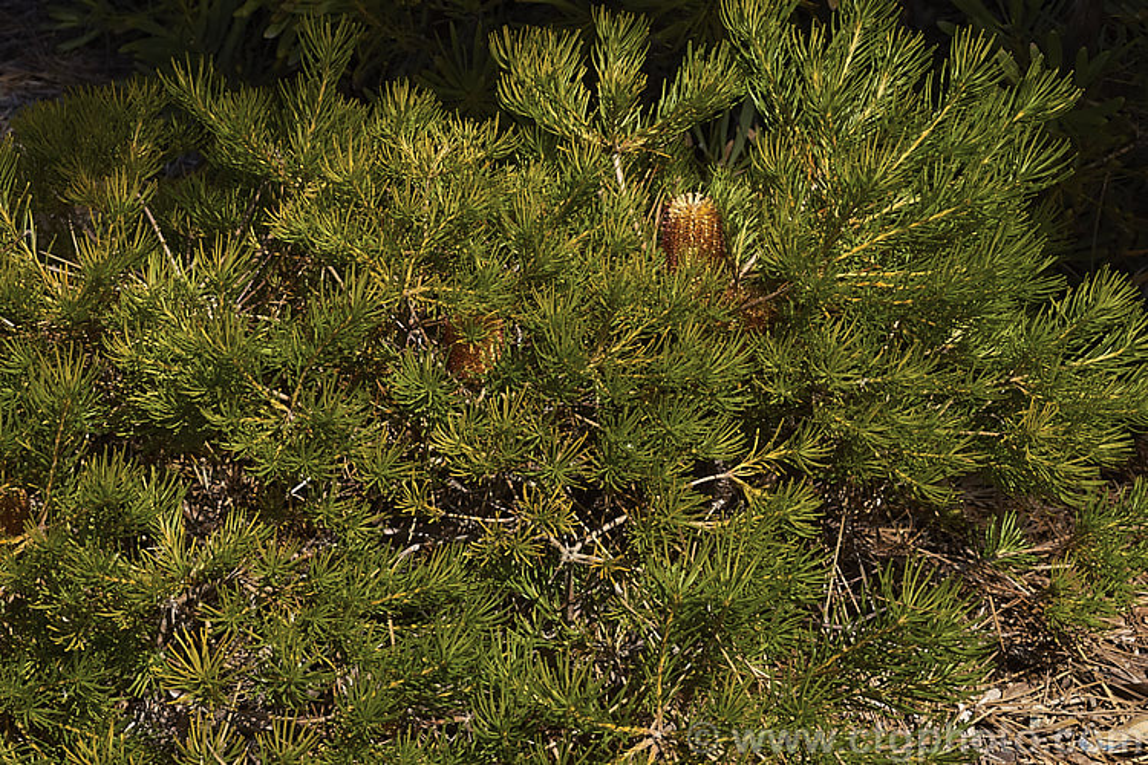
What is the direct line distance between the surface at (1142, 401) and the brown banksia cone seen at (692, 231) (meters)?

0.54 m

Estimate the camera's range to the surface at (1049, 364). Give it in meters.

2.00 m

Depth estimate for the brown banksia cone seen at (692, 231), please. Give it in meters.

2.00 m

